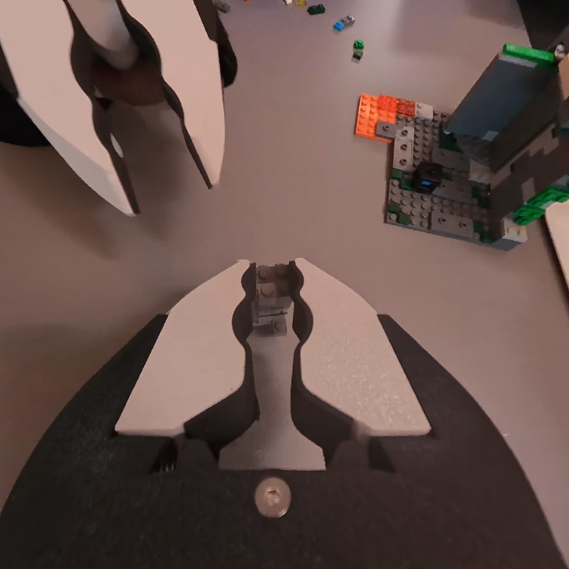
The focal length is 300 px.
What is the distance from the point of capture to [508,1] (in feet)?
1.185

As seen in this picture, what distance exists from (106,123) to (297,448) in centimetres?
18.7

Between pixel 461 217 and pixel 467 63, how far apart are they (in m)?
0.194

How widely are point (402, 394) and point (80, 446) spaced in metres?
0.069

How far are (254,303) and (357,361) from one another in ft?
0.250

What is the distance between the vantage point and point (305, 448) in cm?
17.2

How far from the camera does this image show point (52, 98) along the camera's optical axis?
0.112 metres

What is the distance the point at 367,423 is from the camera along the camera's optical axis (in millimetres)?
65

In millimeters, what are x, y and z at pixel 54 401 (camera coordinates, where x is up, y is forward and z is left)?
(-65, 163, 128)

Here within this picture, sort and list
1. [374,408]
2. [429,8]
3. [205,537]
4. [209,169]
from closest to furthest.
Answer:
[205,537] < [374,408] < [209,169] < [429,8]

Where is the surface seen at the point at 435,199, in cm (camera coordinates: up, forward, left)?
(6.5, 24.0, -11.7)

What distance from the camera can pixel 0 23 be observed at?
10.7 centimetres

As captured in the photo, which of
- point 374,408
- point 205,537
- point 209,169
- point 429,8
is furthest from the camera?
point 429,8

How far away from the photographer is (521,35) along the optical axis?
33.9cm

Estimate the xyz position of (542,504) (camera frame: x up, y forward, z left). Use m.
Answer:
(-0.125, 0.178, -0.145)

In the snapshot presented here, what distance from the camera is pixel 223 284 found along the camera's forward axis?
108mm

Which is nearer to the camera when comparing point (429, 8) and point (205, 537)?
point (205, 537)

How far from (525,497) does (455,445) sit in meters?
0.012

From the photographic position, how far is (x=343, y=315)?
0.095 m

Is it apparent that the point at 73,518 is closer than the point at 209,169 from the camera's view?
Yes

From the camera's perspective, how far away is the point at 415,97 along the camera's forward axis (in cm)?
28.6
